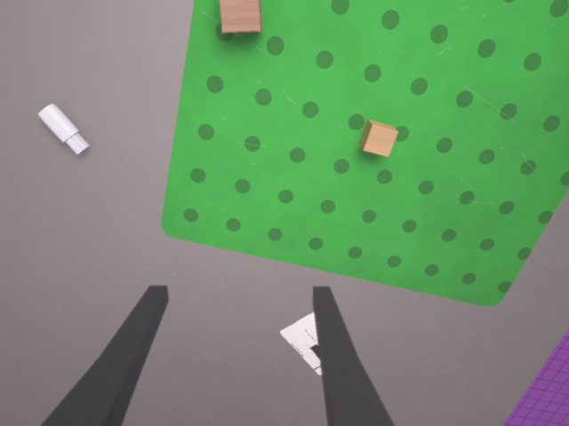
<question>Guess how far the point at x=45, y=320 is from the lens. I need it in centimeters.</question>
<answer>About 46.7 cm.</answer>
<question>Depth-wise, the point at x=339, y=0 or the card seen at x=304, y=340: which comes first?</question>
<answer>The point at x=339, y=0.</answer>
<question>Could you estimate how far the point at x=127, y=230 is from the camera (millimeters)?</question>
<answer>About 419 mm.</answer>
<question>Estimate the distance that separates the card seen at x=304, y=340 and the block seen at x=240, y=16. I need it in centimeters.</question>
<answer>About 35.3 cm.</answer>
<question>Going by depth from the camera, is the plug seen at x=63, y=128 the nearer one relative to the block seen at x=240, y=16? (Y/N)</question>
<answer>N.</answer>
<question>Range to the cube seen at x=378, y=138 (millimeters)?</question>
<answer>About 355 mm.</answer>
